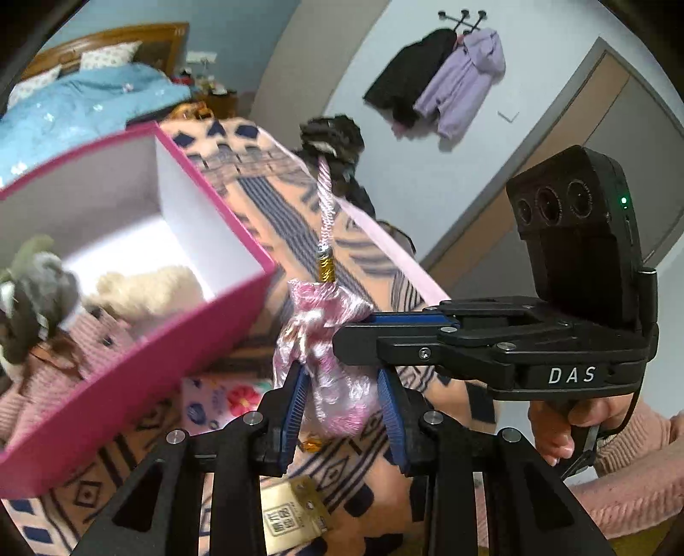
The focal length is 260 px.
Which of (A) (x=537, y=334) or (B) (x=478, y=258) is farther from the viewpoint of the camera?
(B) (x=478, y=258)

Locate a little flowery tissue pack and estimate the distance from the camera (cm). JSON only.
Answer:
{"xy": [218, 398], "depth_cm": 17.1}

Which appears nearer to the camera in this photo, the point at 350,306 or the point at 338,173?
the point at 350,306

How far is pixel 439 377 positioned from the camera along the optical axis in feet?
1.034

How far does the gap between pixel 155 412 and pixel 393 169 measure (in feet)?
5.072

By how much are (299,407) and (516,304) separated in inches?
5.25

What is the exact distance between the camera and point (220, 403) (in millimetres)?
170

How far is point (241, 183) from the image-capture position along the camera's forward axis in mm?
348

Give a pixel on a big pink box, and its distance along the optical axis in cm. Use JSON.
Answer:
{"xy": [141, 364], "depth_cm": 10.4}

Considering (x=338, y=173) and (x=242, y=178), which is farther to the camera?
(x=338, y=173)

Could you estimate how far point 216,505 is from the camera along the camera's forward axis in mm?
43

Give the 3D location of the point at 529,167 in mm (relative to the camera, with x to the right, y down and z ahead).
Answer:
(892, -652, 914)

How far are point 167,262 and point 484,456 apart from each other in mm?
295

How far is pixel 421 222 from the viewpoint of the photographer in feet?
4.626

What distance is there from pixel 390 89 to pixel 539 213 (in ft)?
4.645

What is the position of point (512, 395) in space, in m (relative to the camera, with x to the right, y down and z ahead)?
(0.059, 0.033, 0.075)

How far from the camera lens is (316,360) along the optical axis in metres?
0.113

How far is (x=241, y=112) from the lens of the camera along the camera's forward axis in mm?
1739

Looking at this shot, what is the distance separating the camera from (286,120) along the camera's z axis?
164.0cm
